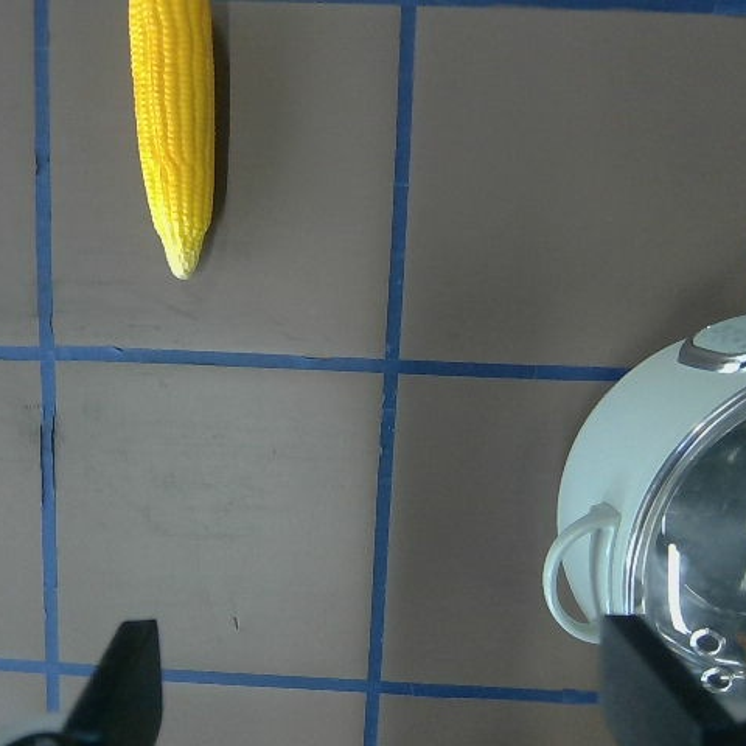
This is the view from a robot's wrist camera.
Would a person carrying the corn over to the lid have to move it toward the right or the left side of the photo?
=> Right.
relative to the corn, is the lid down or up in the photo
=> Down.
